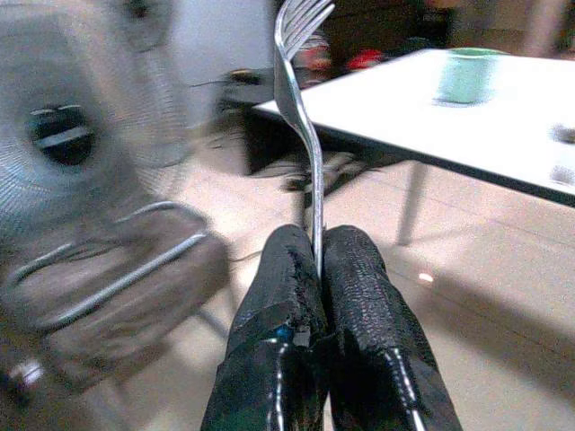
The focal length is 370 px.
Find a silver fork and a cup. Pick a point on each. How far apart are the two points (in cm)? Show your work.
Silver fork: pixel (300, 17), depth ~ 10.9 cm
Cup: pixel (464, 84), depth ~ 58.9 cm
Difference across the image ~ 32.0 cm
Depth difference = 58.9 - 10.9 = 48.0 cm
Straight-line distance = sqrt(difference across the image**2 + depth difference**2) = sqrt(32.0**2 + 48.0**2) = 57.7 cm
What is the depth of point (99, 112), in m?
0.58
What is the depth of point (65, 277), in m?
0.66
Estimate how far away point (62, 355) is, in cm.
57.3
